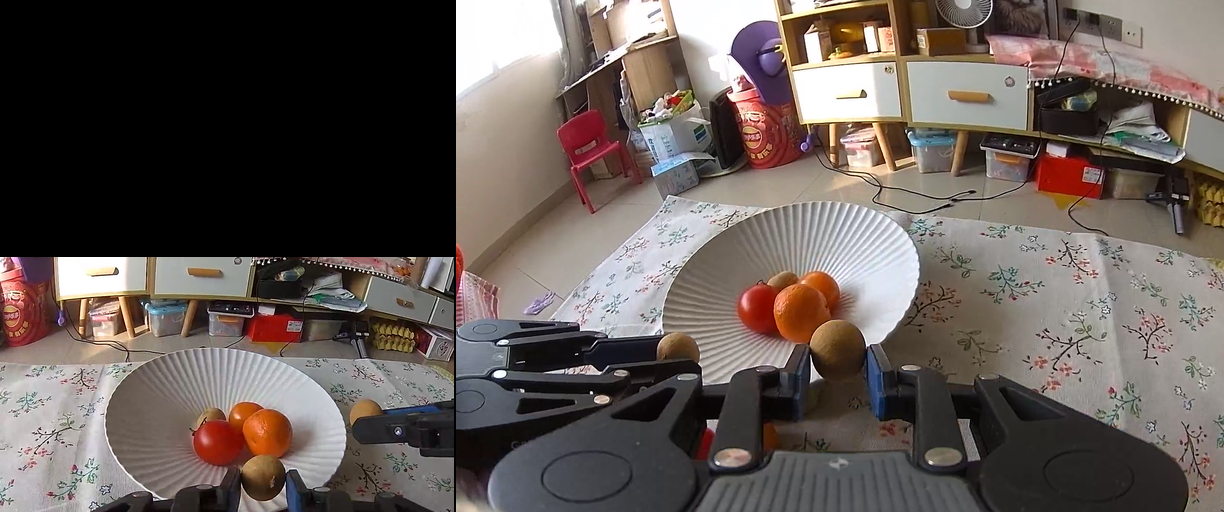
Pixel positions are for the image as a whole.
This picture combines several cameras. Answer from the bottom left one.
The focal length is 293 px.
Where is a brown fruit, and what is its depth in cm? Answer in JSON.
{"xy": [263, 477], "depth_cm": 14.5}
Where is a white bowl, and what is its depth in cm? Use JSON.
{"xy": [153, 415], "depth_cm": 25.4}
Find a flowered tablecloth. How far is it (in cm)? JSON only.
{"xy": [36, 437], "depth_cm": 22.2}
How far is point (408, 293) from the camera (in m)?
1.232
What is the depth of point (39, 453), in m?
0.211
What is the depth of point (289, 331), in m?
1.229
